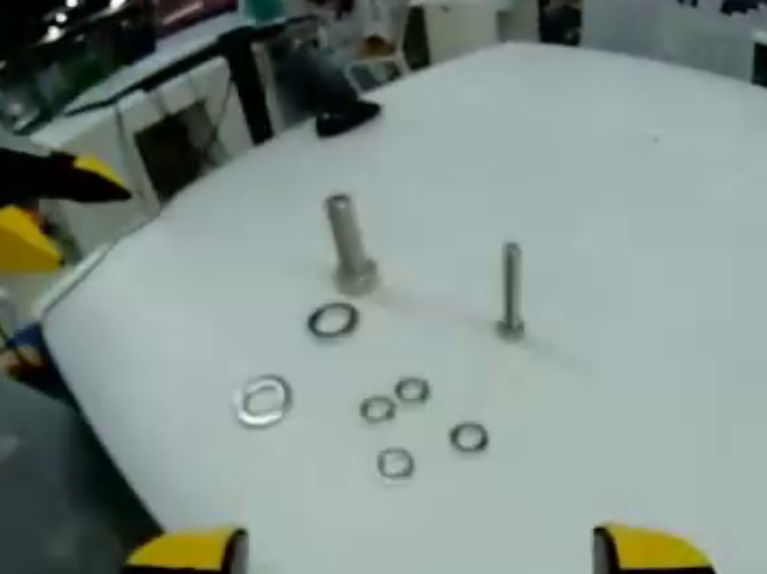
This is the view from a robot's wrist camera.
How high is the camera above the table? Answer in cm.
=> It's 19 centimeters up.
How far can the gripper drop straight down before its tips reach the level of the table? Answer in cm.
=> The drop is 6 centimeters.
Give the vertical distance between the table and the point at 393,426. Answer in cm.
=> Its height is 0 centimeters.
